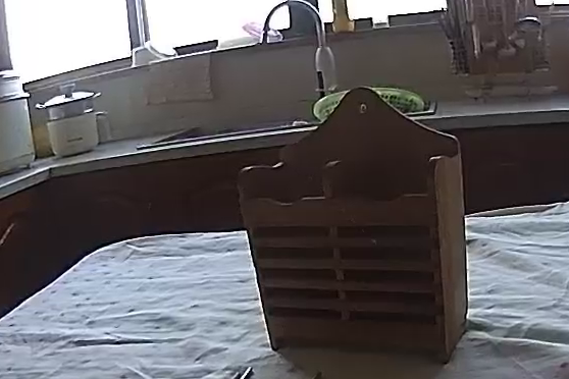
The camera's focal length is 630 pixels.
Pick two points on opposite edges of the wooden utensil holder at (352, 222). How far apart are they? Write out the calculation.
Physical size ≈ 18.8 cm
Edge pixels: (347, 94), (358, 349)
Apparent size = √((358 - 347)² + (349 - 94)²) = 255 px
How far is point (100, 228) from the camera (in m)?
1.617
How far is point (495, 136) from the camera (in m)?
1.422
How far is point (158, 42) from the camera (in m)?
2.157
